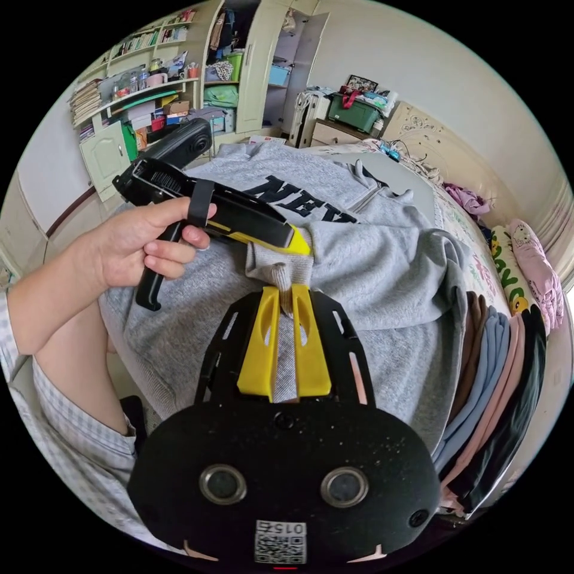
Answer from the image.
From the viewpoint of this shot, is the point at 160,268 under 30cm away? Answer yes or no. yes
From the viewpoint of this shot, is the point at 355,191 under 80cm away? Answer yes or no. yes
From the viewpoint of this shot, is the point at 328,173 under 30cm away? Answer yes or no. no
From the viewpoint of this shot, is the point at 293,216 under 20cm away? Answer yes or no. no
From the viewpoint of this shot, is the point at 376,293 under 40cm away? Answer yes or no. yes
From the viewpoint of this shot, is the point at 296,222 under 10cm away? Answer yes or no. no
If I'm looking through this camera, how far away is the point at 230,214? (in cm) Roughly 15.5cm.
